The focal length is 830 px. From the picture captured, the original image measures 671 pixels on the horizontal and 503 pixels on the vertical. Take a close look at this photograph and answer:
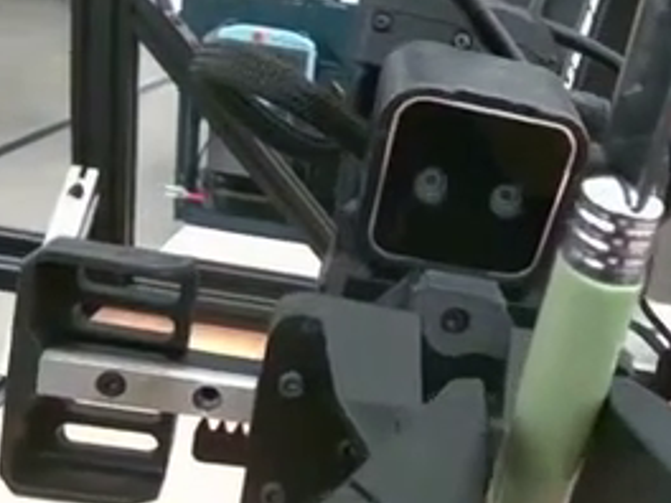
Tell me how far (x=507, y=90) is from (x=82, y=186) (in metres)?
0.453

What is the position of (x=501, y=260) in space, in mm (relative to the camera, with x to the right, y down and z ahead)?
(43, 2, 208)

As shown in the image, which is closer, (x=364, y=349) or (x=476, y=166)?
(x=364, y=349)

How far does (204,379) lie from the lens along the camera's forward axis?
19.1cm

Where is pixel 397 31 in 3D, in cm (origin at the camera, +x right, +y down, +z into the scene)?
(2.0, -6.9, 25.9)

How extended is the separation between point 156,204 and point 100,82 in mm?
2477

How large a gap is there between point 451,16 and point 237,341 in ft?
1.330

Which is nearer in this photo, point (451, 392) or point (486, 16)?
point (451, 392)

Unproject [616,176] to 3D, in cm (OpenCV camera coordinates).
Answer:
(2.8, -0.8, 8.0)

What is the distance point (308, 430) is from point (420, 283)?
48 mm

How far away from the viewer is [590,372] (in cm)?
8.6

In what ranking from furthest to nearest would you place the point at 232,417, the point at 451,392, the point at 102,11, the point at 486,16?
the point at 102,11 → the point at 486,16 → the point at 232,417 → the point at 451,392

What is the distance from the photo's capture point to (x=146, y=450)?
209mm

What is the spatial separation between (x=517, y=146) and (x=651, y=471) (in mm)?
125

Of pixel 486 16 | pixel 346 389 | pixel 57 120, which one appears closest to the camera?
pixel 346 389

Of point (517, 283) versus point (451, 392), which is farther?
point (517, 283)

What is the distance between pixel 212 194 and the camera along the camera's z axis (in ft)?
9.088

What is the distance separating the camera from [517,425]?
0.094 meters

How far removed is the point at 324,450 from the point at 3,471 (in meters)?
0.074

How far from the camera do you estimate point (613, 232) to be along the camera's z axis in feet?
0.264

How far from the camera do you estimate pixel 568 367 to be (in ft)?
0.283

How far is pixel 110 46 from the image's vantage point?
567 mm

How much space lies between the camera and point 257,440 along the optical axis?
0.583 ft
